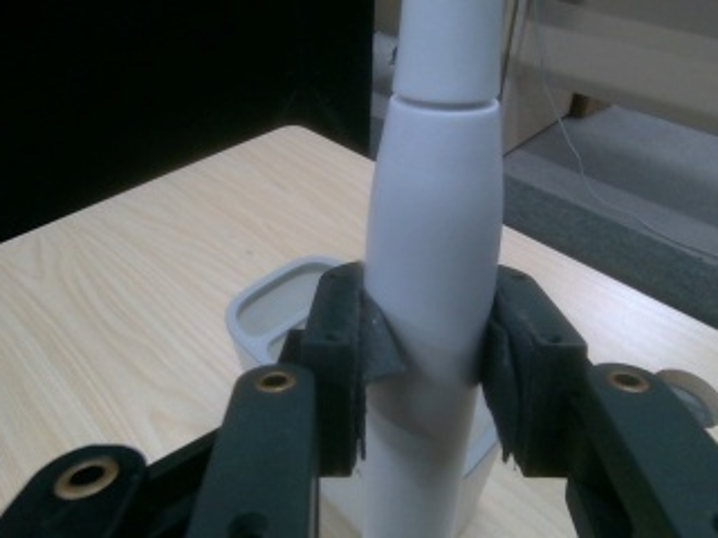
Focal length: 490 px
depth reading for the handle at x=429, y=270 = 0.082 metres
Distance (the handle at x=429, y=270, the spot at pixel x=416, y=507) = 0.070 metres
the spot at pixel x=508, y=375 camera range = 0.081 metres
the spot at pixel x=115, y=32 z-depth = 0.977 metres
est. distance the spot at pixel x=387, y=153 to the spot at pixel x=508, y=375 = 0.042 metres
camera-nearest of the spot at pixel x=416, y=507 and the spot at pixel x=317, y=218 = the spot at pixel x=416, y=507
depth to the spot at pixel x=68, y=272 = 0.454 metres
